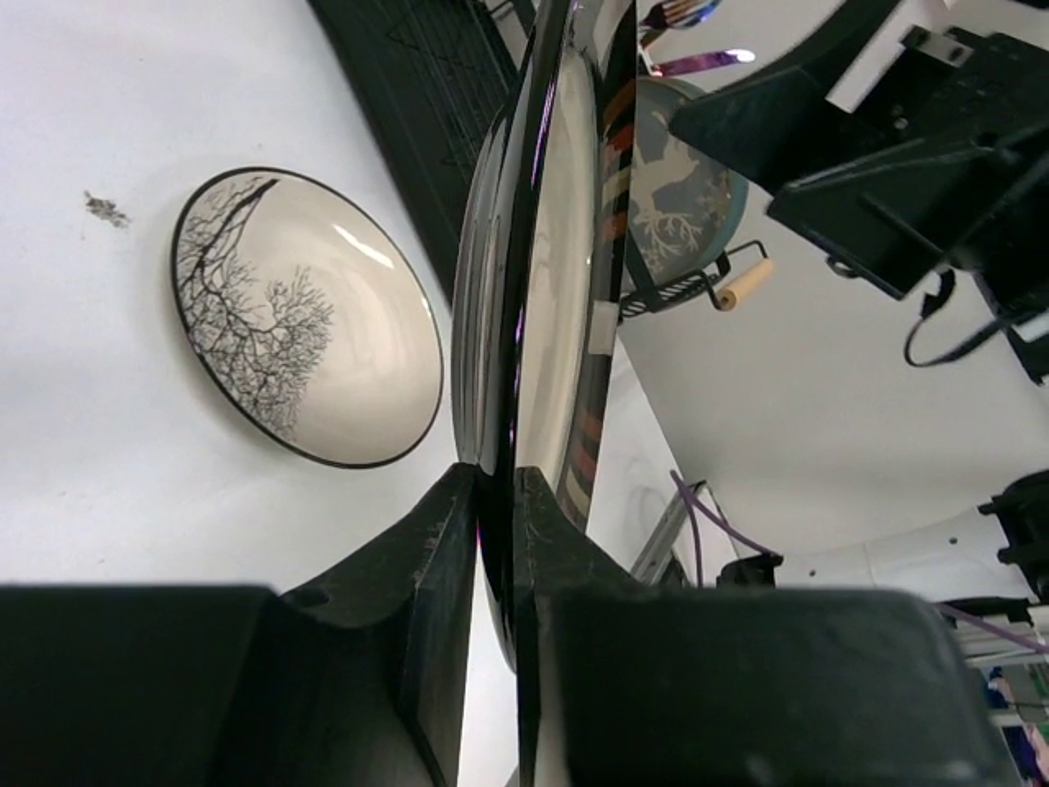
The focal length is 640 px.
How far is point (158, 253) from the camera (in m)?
0.36
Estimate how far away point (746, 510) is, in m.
0.99
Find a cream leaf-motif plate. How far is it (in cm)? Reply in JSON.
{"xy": [304, 310], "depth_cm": 42.8}
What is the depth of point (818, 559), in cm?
61.3
